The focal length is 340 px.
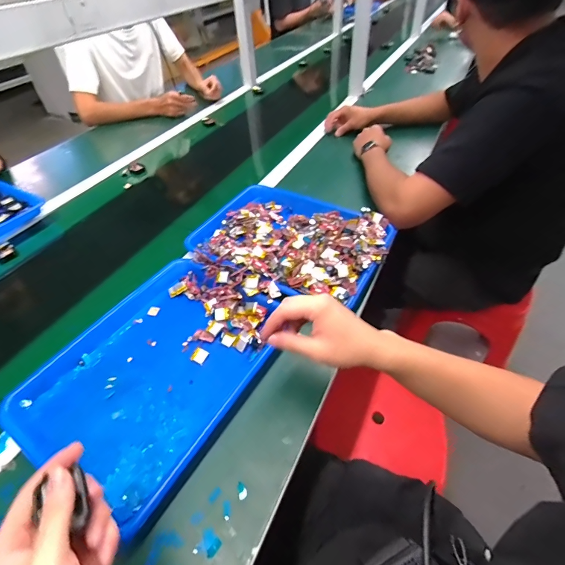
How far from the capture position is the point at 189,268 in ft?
1.91

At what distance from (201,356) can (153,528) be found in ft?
0.63

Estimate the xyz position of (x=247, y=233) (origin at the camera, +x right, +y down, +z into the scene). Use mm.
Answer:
(-69, -95, 648)

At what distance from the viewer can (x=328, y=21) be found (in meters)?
1.98

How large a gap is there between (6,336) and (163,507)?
1054 mm

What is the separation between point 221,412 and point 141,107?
1.05 metres

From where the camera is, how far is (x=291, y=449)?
410 millimetres

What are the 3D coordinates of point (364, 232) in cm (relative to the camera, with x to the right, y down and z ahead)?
(14.6, -9.1, 61.6)

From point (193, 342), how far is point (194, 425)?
116 millimetres

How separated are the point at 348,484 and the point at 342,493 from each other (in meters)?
0.02

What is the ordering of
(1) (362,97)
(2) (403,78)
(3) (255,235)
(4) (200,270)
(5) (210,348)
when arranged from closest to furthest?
1. (5) (210,348)
2. (4) (200,270)
3. (3) (255,235)
4. (1) (362,97)
5. (2) (403,78)

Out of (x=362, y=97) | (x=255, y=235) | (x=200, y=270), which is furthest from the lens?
(x=362, y=97)

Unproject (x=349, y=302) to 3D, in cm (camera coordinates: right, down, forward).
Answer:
(10.0, 2.8, 51.5)

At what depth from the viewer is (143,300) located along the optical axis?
1.828 ft

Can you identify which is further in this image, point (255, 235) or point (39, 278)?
point (39, 278)

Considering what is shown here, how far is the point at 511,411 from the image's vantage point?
1.262 feet

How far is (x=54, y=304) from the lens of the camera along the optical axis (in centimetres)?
121.5

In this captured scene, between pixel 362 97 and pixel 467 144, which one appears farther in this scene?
pixel 362 97

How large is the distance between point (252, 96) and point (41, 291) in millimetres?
1045

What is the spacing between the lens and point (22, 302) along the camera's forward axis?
3.704 feet

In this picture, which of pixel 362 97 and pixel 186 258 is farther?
pixel 362 97

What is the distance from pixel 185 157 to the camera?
142.3 cm

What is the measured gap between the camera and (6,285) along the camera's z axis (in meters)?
1.09
